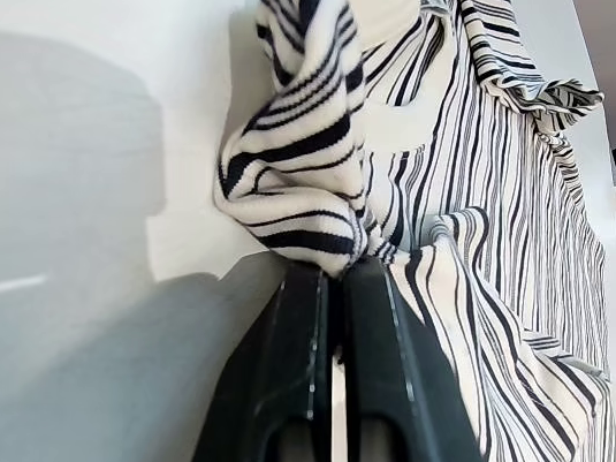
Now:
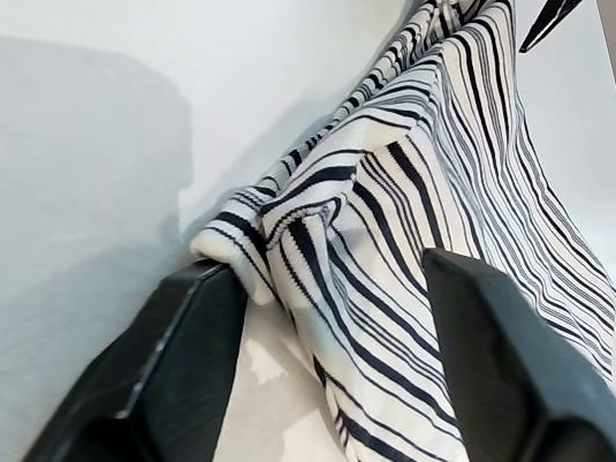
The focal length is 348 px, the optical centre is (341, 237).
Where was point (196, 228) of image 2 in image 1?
moved
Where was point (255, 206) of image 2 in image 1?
moved
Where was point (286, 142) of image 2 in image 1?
moved
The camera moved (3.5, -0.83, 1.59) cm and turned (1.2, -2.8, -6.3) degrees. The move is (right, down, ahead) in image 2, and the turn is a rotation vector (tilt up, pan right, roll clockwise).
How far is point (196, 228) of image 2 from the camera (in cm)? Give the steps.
In image 1: it moved, so can't triangulate
Estimated depth ≈ 8.9 cm
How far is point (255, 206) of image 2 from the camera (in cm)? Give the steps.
In image 1: it moved, so can't triangulate
Estimated depth ≈ 9.3 cm
